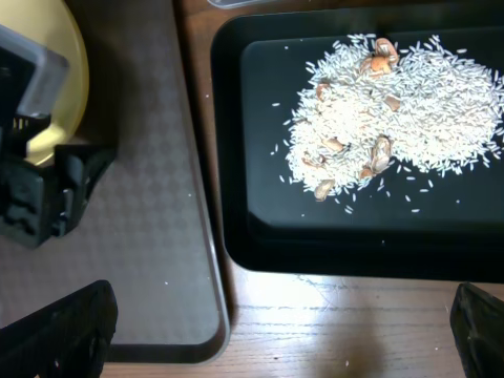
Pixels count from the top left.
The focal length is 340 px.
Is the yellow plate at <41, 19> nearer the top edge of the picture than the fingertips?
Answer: yes
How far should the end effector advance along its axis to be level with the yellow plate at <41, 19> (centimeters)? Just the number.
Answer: 24.5
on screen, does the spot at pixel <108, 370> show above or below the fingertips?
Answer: below
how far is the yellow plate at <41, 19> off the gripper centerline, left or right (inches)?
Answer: 8.0 to the left
